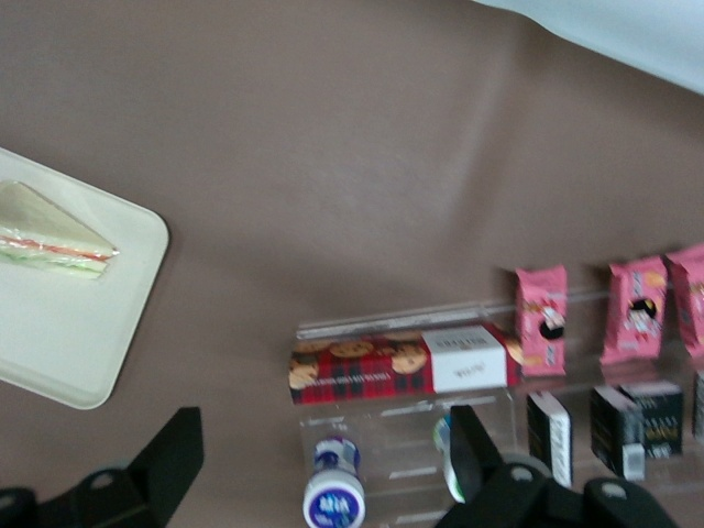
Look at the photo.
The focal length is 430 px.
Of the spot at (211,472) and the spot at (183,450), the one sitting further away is the spot at (211,472).
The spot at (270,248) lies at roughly 522mm from the camera.
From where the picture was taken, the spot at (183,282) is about 524mm away.
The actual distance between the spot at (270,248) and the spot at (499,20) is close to 388mm.
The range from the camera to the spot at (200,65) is 499mm.
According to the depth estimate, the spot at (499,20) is 500mm from the camera.
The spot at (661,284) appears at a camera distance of 466mm.
